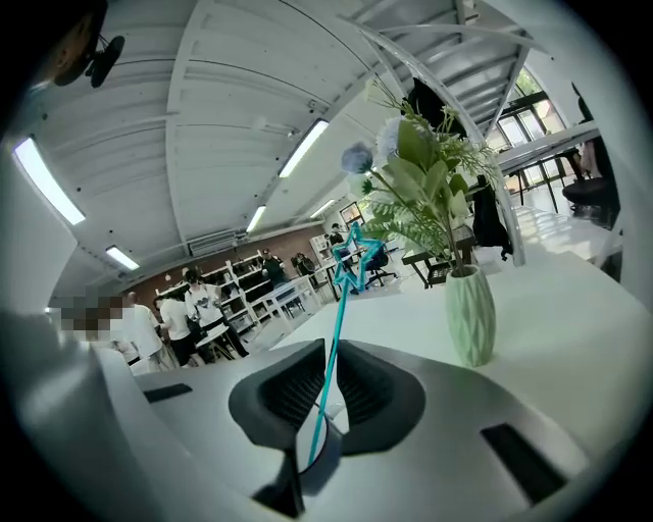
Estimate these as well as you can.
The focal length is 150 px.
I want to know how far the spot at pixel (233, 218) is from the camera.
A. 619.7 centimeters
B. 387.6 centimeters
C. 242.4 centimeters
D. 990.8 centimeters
B

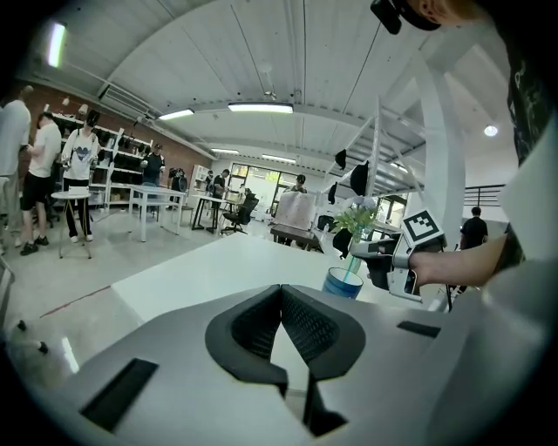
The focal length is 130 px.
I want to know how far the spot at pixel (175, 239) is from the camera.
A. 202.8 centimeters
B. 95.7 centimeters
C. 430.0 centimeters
A

